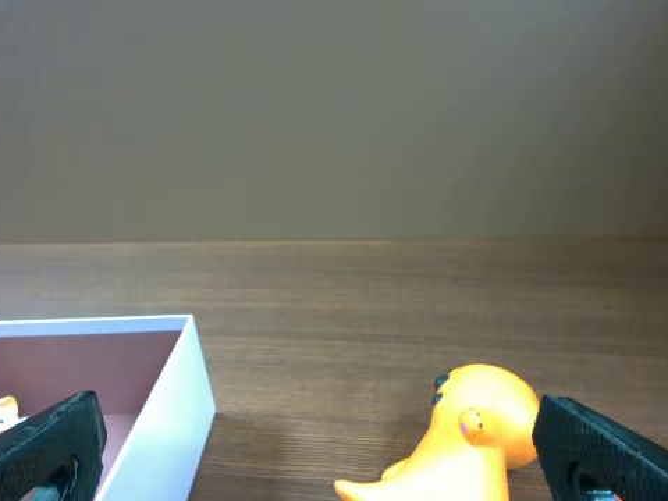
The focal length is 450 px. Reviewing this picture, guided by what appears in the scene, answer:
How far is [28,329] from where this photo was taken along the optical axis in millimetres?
321

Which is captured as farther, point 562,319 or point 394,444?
point 562,319

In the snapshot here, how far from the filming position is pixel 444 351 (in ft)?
1.34

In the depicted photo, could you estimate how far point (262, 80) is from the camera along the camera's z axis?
1.841 ft

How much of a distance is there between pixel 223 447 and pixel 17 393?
6.69 inches

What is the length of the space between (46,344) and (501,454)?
0.31m

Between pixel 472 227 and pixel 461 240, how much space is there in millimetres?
23

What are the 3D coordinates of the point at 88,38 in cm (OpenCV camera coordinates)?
(-30.8, -26.6, 55.9)

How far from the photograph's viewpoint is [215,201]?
644mm

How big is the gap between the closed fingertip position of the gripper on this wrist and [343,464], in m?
0.24

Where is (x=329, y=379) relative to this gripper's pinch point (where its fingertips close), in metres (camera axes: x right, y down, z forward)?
(-0.003, 0.075, 0.288)

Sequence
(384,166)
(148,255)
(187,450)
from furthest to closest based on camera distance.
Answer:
(148,255) > (384,166) > (187,450)

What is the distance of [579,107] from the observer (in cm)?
53.9

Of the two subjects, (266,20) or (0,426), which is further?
(266,20)

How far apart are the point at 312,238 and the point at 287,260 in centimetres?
7.5

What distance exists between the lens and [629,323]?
1.407 ft

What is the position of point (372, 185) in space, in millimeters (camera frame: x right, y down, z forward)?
(52, -87, 610)

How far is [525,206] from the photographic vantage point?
601 millimetres

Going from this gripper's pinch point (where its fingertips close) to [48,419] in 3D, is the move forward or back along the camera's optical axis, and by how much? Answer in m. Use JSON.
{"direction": "back", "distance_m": 0.018}

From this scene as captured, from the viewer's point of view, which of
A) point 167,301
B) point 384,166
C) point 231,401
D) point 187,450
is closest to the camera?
point 187,450

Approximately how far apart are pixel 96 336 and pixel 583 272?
502 millimetres

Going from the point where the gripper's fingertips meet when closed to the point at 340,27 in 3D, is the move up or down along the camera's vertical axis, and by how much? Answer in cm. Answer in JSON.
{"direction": "up", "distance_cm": 29.5}

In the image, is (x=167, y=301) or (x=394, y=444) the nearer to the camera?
(x=394, y=444)

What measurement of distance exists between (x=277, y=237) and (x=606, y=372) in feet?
1.44

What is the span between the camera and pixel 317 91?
1.840 ft

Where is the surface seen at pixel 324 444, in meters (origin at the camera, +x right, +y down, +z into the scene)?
(-0.006, 0.138, 0.321)

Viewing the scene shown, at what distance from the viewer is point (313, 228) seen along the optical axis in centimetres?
64.8
